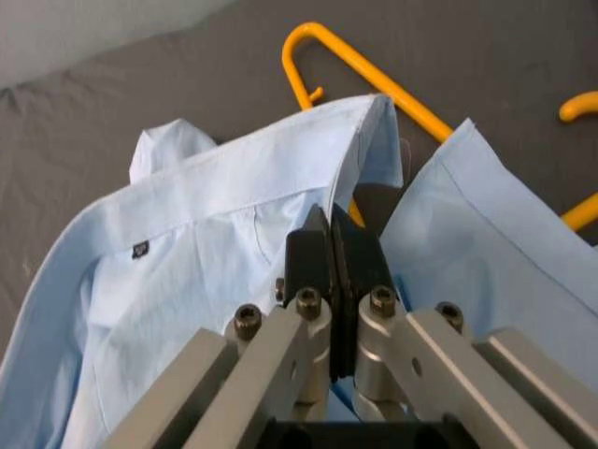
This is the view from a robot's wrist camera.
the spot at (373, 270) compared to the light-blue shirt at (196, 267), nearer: the spot at (373, 270)
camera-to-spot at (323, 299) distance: 0.097 m
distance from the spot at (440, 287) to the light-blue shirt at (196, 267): 0.176 m
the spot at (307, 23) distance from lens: 0.319 m
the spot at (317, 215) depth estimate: 0.135 m
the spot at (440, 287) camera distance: 0.205 m
